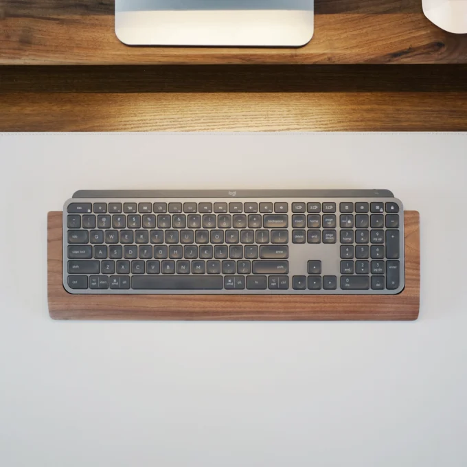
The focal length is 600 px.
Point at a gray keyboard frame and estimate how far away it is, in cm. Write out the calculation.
Pixel: (293, 247)
Opposite edges: (65, 231), (403, 242)
Span in the image = sqrt((403 - 65)^2 + (242 - 231)^2) = 338 px
Actual span ≈ 42.9 cm
Distance from the camera = focal length * actual span / span in the image = 600 * 42.9 / 338 = 76.2 cm
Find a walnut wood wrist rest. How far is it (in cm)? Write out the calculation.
Pixel: (231, 301)
Opposite edges: (50, 296), (418, 296)
Span in the image = 418 - 50 = 368 px
Actual span ≈ 46.8 cm
Distance from the camera = focal length * actual span / span in the image = 600 * 46.8 / 368 = 76.3 cm
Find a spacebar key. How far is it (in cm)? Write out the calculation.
Pixel: (177, 283)
Opposite edges: (131, 283), (223, 283)
Span in the image = 223 - 131 = 92 px
Actual span ≈ 11.7 cm
Distance from the camera = focal length * actual span / span in the image = 600 * 11.7 / 92 = 76.3 cm
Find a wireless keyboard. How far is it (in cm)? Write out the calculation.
Pixel: (233, 242)
Opposite edges: (63, 242), (401, 242)
Span in the image = 401 - 63 = 338 px
Actual span ≈ 42.9 cm
Distance from the camera = focal length * actual span / span in the image = 600 * 42.9 / 338 = 76.2 cm
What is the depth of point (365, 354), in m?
0.774
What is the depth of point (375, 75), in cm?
80.2
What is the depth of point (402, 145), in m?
0.787
